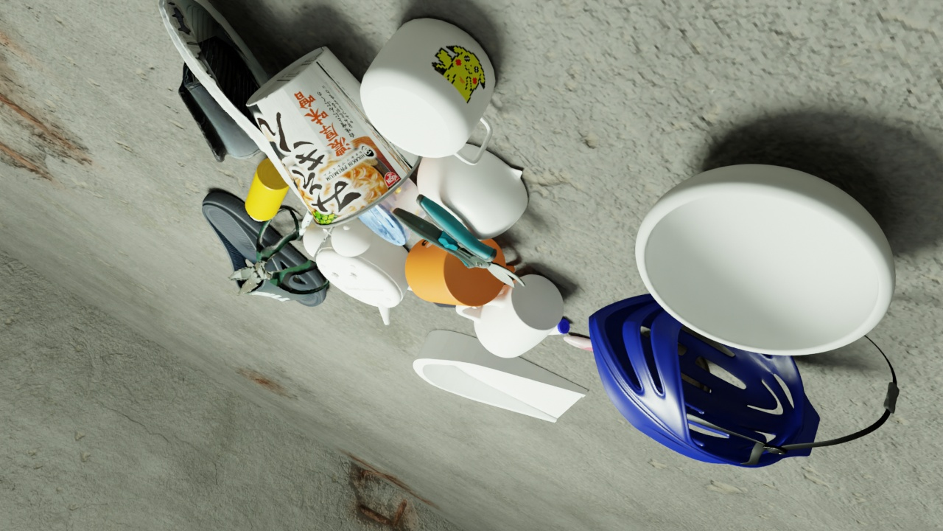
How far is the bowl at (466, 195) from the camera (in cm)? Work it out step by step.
Edge pixels: (419, 193), (528, 193)
Physical size parallel to the image plane ~ 10.6 cm
Size in pixels = 528 - 419 = 109 px
Focal length ~ 680 px
Distance = focal length * physical size / size in pixels = 680 * 10.6 / 109 = 66.1 cm
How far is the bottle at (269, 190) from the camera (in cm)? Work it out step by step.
Edge pixels: (272, 163), (252, 218)
Physical size parallel to the image plane ~ 7.6 cm
Size in pixels = sqrt((272 - 252)**2 + (218 - 163)**2) = 59 px
Distance = focal length * physical size / size in pixels = 680 * 7.6 / 59 = 87.6 cm
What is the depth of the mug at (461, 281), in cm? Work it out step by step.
Edge pixels: (405, 270), (514, 270)
Physical size parallel to the image plane ~ 12.2 cm
Size in pixels = 514 - 405 = 109 px
Distance = focal length * physical size / size in pixels = 680 * 12.2 / 109 = 76.1 cm
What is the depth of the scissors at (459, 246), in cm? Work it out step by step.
Edge pixels: (417, 203), (524, 283)
Physical size parallel to the image plane ~ 13.0 cm
Size in pixels = sqrt((524 - 417)**2 + (283 - 203)**2) = 134 px
Distance = focal length * physical size / size in pixels = 680 * 13.0 / 134 = 66.0 cm
